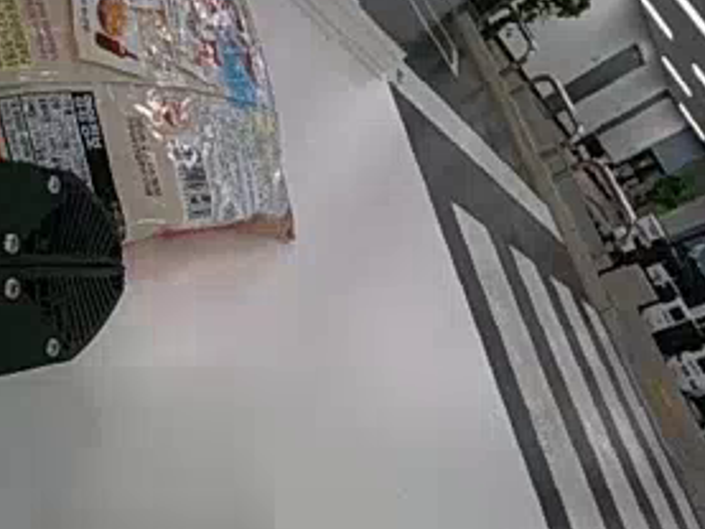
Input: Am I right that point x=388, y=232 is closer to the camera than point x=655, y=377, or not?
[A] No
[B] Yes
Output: [B]
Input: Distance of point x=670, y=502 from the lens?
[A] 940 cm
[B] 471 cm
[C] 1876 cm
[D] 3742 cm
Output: [B]
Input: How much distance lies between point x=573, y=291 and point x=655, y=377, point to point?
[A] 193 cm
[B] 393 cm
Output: [A]
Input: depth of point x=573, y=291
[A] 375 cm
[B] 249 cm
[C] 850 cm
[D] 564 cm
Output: [D]
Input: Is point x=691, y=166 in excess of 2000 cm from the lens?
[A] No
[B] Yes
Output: [A]
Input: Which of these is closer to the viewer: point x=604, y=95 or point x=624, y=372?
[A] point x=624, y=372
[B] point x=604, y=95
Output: [A]
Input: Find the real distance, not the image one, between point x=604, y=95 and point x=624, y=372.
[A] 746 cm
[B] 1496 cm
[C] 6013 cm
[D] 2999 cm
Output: [A]
